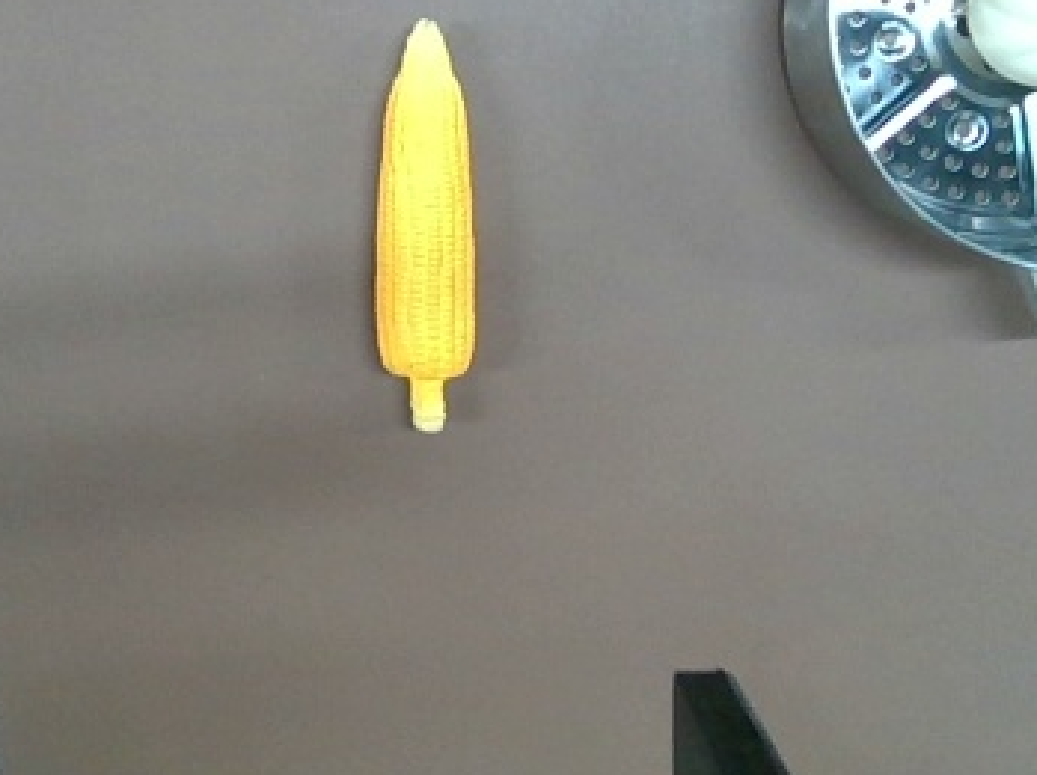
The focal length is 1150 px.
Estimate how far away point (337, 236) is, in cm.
61.2
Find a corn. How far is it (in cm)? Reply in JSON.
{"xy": [423, 227], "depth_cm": 56.5}
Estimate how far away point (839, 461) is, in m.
0.619
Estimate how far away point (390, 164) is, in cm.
57.1
